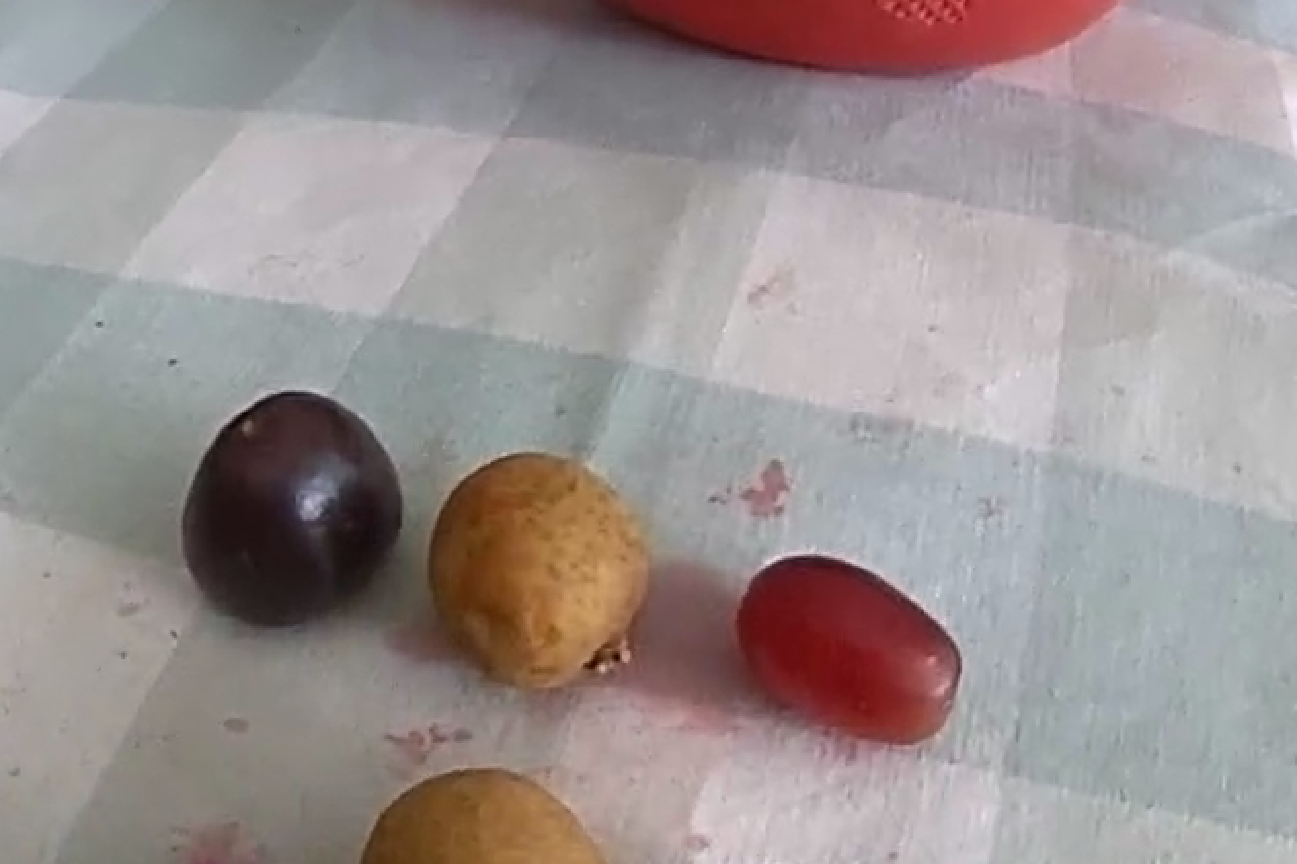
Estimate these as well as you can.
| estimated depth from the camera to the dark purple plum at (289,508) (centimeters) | 14.3 |
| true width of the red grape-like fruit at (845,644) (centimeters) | 1.9 |
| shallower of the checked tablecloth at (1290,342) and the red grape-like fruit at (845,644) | red grape-like fruit |
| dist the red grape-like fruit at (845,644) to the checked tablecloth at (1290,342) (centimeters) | 11.6 |
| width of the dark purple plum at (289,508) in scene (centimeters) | 3.0 |
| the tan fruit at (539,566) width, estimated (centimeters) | 2.6 |
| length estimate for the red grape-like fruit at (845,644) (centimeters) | 2.8 |
